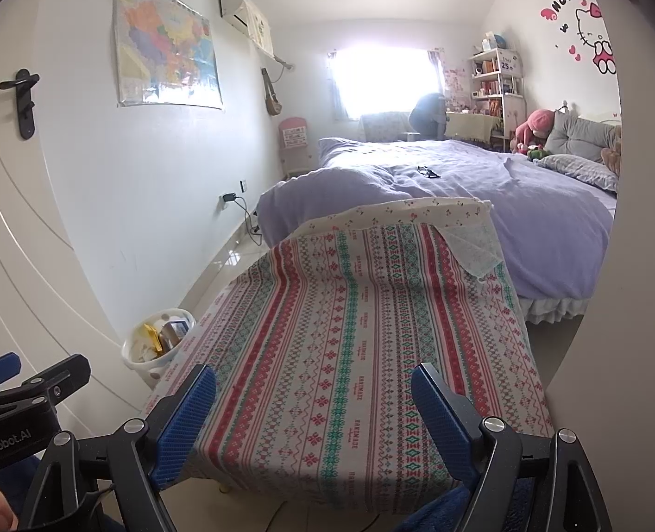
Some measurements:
Prompt: What's the distance between the spot at pixel (316, 387) and the spot at pixel (438, 273) (cm)?
Response: 25.6 centimeters

Prompt: please estimate depth for the spot at pixel (166, 319)
(Unit: cm)
Response: 51.6 centimeters

Prompt: Could you work out the distance between the spot at pixel (477, 293) and the spot at pixel (433, 460) (cm)?
Response: 27.5 centimeters

